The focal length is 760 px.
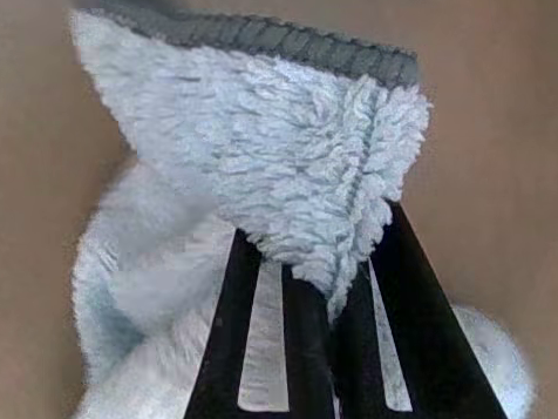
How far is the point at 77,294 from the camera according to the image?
226 mm

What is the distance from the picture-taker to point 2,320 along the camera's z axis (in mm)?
222

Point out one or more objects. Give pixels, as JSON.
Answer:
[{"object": "fluffy cloth", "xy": [260, 136]}]

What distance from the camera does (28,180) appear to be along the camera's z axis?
0.726 ft

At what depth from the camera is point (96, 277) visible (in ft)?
0.73

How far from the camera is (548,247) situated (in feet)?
0.89

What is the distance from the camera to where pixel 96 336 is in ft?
0.74
